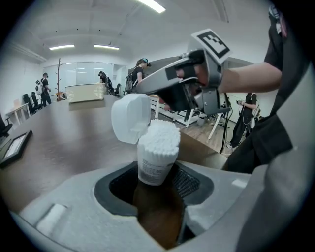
Query: Next, the distance between the cotton swab container at <156, 156> and point <158, 154>. (Unit: millimetres) No need to be exact.
Result: 3
Query: What is the true 3D distance from point <87, 138> to point <109, 67>? (Unit: millimetres) No need to be exact.
Result: 5288
Query: Depth to point <171, 113>, please. (Unit: millimetres) No need to be exact.
Result: 2880
